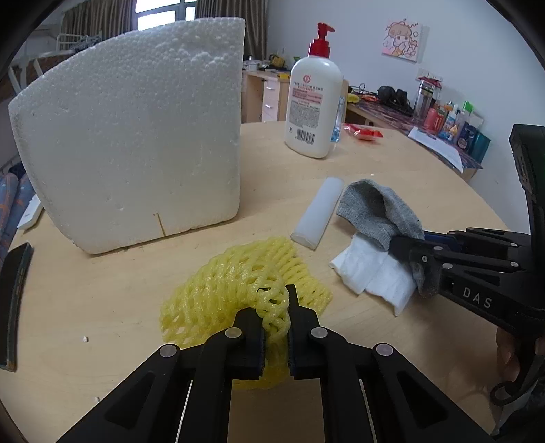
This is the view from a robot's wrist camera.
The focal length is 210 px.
Question: Okay, the big white foam block located at 135,135 versus the surface at 301,103: which one's closer to the camera? Format: JSON
Answer: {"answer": "big white foam block located at 135,135"}

Question: Please compare the surface at 334,408 and the surface at 229,76 and say which is nearer to the camera. Format: JSON
Answer: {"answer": "surface at 334,408"}

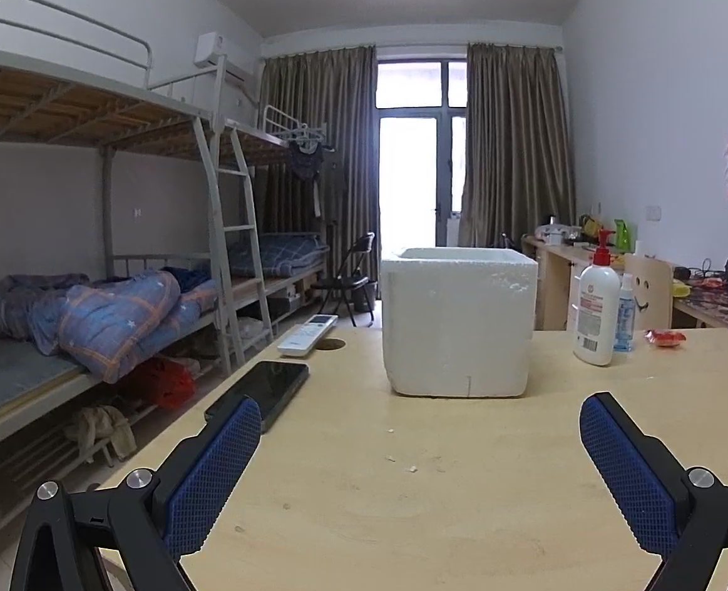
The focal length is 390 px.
Question: Okay, the blue checked quilt located at 116,316 versus the white pump bottle located at 595,314: which one's closer to the camera? Format: JSON
Answer: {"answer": "white pump bottle"}

Question: Please compare the small red wrapper located at 665,339 and the dark phone located at 264,393 and say which is nearer to the camera. Format: JSON
Answer: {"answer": "dark phone"}

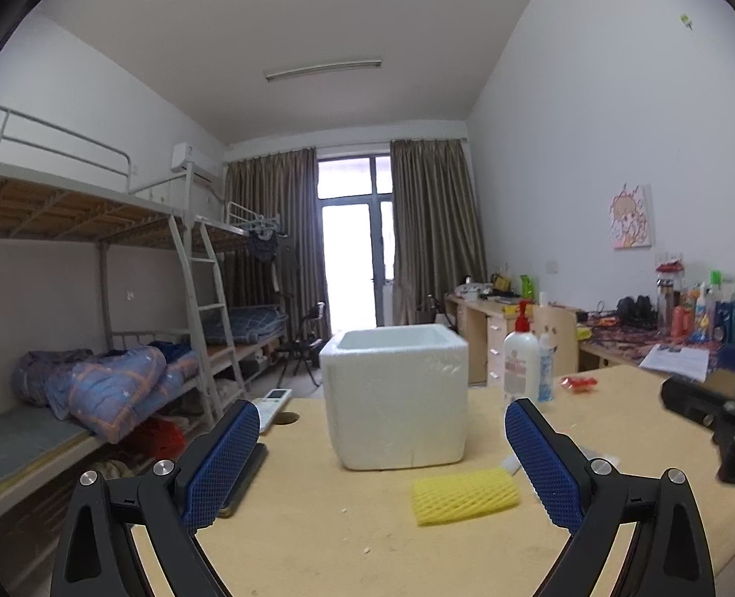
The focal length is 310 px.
Question: Okay, the white remote located at 274,401 versus the white foam box located at 398,395: which one's closer to the camera? Format: JSON
Answer: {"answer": "white foam box"}

Question: Please compare the wooden table located at 329,541 and the surface at 328,367 and say which is nearer to the camera. Format: JSON
Answer: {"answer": "wooden table located at 329,541"}

